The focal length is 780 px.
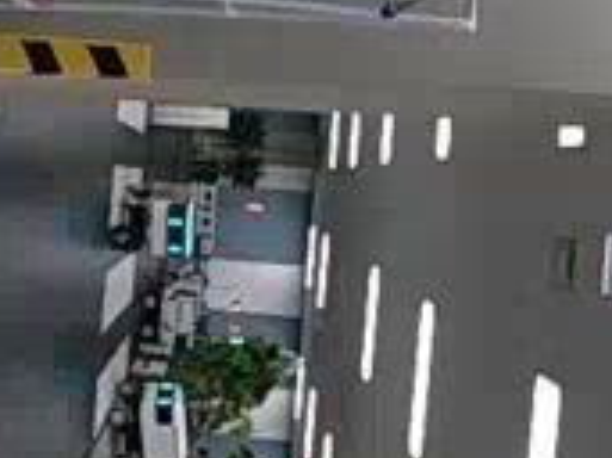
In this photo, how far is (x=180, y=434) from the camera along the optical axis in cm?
736.3

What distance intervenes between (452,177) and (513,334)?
5.679ft

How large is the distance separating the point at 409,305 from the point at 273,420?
4362mm

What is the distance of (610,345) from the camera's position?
371.5cm

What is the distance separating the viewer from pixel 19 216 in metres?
3.78

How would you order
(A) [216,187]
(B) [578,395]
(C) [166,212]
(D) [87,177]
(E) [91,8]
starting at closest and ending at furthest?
(E) [91,8] < (B) [578,395] < (D) [87,177] < (C) [166,212] < (A) [216,187]

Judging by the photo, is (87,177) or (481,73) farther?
(87,177)

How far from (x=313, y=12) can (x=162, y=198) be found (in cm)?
537.8

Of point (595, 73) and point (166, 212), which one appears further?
point (166, 212)

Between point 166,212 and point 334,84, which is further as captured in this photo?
point 166,212

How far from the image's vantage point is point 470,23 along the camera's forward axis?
1.88 meters

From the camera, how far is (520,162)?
16.223ft

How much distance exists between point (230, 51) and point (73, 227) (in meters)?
3.36

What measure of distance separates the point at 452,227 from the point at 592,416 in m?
2.52

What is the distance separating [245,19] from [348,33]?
271 mm

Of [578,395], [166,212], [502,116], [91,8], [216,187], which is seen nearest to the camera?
[91,8]

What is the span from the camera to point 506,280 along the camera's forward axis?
5034mm

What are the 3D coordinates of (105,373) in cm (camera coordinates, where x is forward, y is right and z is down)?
(704.3, -185.0, 135.2)

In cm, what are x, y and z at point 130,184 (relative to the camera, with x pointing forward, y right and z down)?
(772.1, -177.7, -45.1)

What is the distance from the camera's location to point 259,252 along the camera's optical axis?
1233.3 cm

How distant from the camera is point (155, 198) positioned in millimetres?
7160

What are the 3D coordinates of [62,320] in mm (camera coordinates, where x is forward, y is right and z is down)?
(4972, -1604, 614)

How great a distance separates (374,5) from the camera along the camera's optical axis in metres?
2.08
